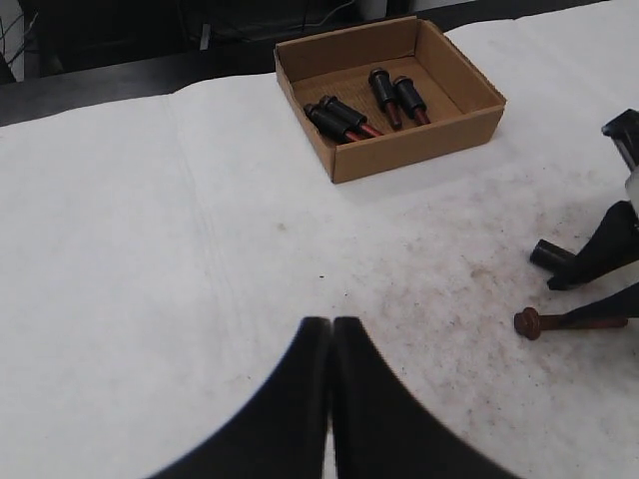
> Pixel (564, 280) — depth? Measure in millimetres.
310 mm
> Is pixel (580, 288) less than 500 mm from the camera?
yep
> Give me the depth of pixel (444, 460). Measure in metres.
0.064 m
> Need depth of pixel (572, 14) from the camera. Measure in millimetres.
582 mm
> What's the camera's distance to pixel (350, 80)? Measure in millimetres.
488 mm
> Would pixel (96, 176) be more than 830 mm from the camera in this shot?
nope
